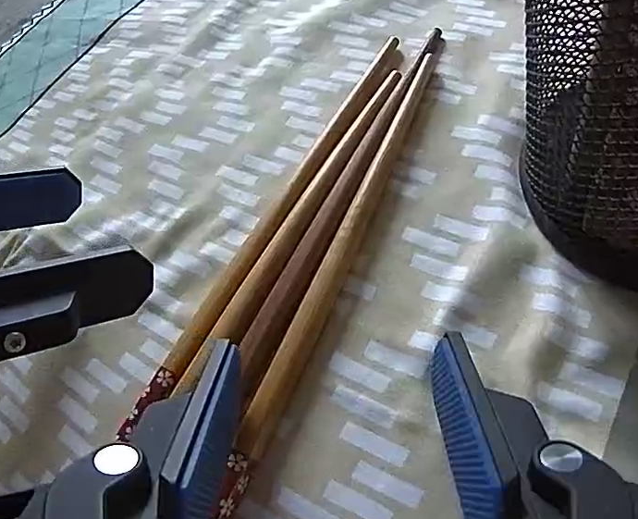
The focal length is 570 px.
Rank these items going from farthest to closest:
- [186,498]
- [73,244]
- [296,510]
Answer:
1. [73,244]
2. [296,510]
3. [186,498]

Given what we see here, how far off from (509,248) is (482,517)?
3.13 inches

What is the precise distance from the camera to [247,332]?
14.2 centimetres

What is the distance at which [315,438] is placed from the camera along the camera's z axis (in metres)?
0.127

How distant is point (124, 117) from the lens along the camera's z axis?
218 mm

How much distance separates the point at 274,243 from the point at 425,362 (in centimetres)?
5.3

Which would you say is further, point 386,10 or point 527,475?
point 386,10

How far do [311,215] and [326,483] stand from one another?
0.074m

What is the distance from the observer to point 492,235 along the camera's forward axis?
5.73 inches

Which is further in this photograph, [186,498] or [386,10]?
[386,10]

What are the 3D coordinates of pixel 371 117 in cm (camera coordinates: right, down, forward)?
(1.7, -4.6, 17.8)

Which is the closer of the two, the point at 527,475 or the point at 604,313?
the point at 527,475

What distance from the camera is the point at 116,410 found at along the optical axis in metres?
0.143

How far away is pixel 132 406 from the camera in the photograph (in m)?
0.142

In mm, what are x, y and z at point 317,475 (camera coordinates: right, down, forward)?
(0, 49, 121)

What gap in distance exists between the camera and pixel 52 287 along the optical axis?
4.52 inches

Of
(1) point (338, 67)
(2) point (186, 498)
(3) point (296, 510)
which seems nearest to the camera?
(2) point (186, 498)

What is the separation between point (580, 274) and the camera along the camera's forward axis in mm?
132

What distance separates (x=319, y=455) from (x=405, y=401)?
0.023 m

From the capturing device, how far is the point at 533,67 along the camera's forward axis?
4.58 inches

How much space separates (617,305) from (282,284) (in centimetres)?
8.5

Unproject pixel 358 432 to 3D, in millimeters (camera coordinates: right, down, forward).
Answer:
(9, 39, 125)

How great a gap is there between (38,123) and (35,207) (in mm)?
98
